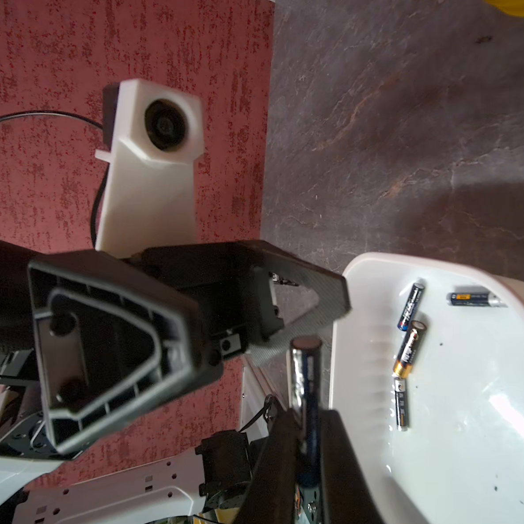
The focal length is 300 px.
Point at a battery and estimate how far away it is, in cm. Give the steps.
Position in the image: (409, 310)
Endpoints: (401, 330), (420, 283)
Span in the image = √((420 − 401)² + (330 − 283)²) = 51 px
Physical span ≈ 4.3 cm
Depth = focal length × physical span ÷ span in the image = 300 × 4.3 ÷ 51 = 25.3 cm
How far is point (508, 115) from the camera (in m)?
0.196
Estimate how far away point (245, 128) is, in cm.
64.4
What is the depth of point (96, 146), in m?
0.537
